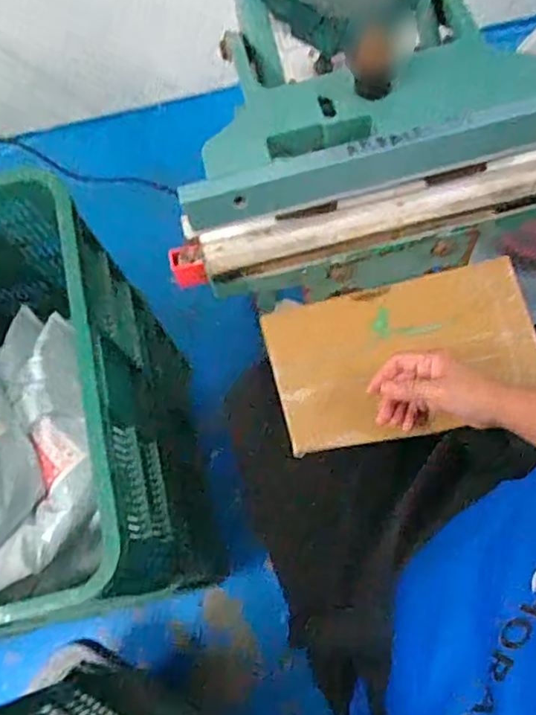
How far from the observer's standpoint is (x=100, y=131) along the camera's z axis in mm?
1423

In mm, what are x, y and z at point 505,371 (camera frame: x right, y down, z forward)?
(254, 16, 611)

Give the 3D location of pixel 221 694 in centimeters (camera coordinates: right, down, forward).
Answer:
(-8.5, 61.7, 103.9)

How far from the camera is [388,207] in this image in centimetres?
56.3

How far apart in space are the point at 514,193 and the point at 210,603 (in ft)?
3.004

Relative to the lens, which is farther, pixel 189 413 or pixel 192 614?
pixel 189 413

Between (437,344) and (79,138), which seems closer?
(437,344)

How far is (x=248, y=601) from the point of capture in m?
1.133

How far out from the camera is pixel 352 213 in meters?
0.567

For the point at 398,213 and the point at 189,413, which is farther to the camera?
the point at 189,413

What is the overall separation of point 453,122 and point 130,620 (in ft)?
3.235

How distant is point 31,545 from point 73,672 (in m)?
0.276

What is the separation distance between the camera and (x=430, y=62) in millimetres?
531

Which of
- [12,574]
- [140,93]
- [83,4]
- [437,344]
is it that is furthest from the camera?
[140,93]

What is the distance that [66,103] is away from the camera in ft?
4.548

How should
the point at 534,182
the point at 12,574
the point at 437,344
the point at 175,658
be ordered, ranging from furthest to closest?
1. the point at 175,658
2. the point at 12,574
3. the point at 437,344
4. the point at 534,182

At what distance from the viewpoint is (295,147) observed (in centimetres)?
52.2

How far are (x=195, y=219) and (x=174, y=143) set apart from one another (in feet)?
3.190

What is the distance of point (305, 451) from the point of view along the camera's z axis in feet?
2.007

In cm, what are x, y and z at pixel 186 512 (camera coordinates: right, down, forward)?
(-15.9, 31.5, 119.1)

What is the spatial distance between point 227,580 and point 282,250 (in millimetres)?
791

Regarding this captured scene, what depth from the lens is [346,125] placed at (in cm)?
51.6

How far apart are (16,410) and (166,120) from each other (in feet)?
2.707
